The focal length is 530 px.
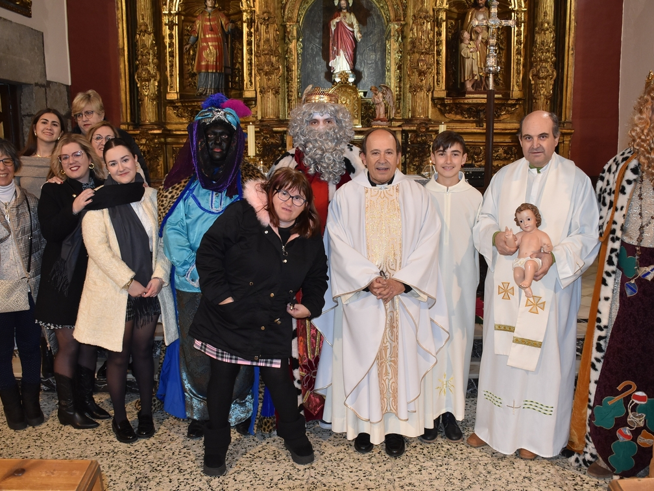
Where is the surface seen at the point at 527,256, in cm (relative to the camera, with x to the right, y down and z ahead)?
(101, 5, 267)

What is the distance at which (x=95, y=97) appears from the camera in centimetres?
419

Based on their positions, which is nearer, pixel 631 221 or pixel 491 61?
pixel 631 221

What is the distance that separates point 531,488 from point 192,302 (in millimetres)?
2068

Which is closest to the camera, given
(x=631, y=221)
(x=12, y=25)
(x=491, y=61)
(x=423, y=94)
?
(x=631, y=221)

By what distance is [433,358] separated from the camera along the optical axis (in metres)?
3.00

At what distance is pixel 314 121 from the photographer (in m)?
3.34

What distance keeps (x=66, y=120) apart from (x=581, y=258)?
292 inches

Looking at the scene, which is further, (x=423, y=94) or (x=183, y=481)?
(x=423, y=94)

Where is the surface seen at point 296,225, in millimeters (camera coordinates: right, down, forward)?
(-160, -105, 2842)

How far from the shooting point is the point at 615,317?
2712 mm

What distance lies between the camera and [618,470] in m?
2.71

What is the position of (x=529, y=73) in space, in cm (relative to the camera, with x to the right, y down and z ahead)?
(307, -260, 801)

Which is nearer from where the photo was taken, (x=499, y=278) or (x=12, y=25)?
(x=499, y=278)

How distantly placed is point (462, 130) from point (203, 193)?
598cm

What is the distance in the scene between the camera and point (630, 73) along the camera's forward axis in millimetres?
7571

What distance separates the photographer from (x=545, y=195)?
2855 mm

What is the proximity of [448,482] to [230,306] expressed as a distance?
4.75ft

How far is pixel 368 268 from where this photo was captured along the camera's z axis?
9.34 ft

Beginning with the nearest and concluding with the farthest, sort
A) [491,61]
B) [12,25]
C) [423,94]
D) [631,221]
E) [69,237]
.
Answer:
1. [631,221]
2. [69,237]
3. [491,61]
4. [12,25]
5. [423,94]

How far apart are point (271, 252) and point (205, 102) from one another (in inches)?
38.2

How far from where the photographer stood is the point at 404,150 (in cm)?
813

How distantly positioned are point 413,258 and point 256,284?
33.6 inches
